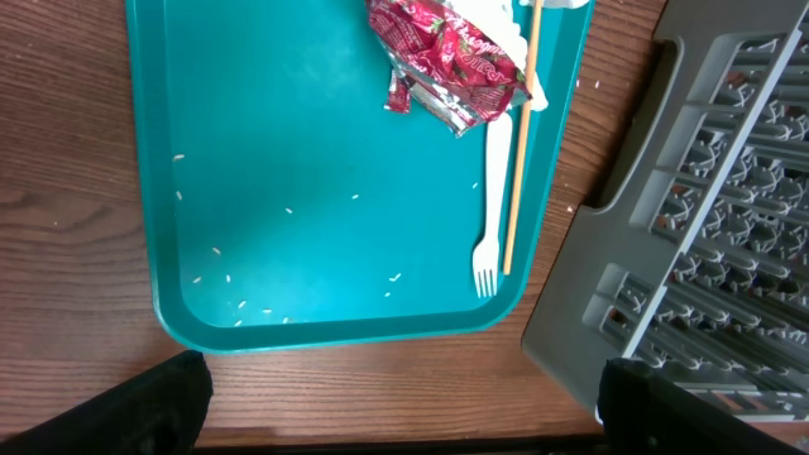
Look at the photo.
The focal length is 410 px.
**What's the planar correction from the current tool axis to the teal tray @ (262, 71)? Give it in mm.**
91 millimeters left, 47 millimeters up

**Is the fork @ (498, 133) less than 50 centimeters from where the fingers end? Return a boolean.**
True

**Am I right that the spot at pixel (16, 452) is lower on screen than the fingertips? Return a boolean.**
True

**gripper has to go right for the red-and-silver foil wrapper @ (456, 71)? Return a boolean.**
True

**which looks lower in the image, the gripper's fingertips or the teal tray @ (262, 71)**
The gripper's fingertips

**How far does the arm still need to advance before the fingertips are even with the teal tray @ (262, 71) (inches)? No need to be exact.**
8 inches

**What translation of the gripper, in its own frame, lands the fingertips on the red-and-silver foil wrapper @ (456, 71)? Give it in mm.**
31 millimeters right, 48 millimeters up, 197 millimeters forward

